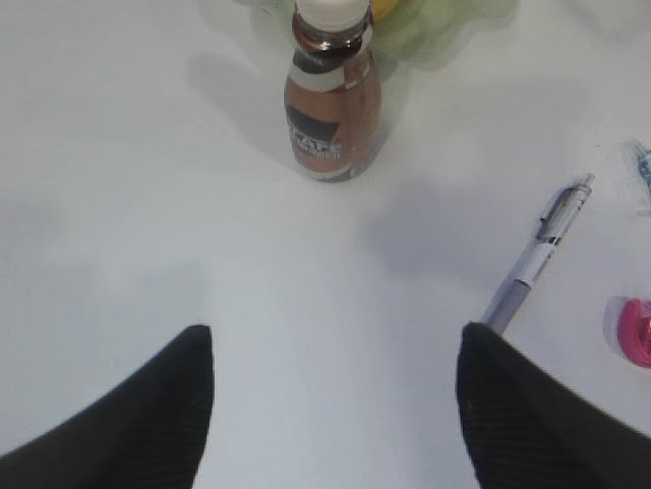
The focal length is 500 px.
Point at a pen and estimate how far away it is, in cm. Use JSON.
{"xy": [536, 258], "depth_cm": 32.8}
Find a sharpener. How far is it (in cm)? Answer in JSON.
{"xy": [636, 330], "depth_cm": 30.7}
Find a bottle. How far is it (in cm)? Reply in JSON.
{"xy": [331, 97], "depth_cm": 25.9}
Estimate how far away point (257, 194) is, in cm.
35.5
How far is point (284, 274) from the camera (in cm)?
33.8
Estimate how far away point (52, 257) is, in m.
0.346
